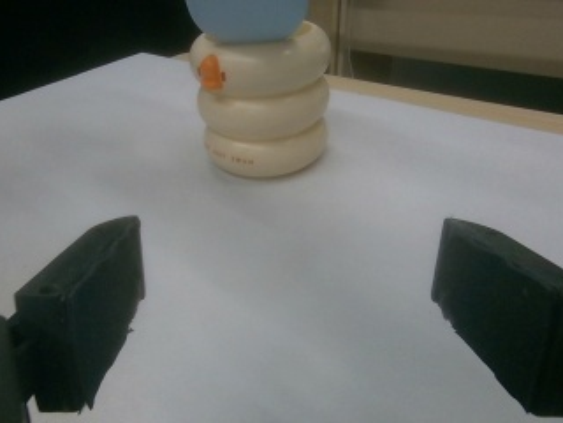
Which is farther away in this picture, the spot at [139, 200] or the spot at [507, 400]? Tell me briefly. The spot at [139, 200] sits farther back.
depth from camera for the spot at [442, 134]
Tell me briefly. Its depth is about 14 inches.
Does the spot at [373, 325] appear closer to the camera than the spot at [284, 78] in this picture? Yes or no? yes
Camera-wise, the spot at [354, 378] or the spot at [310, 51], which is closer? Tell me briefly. Looks like the spot at [354, 378].
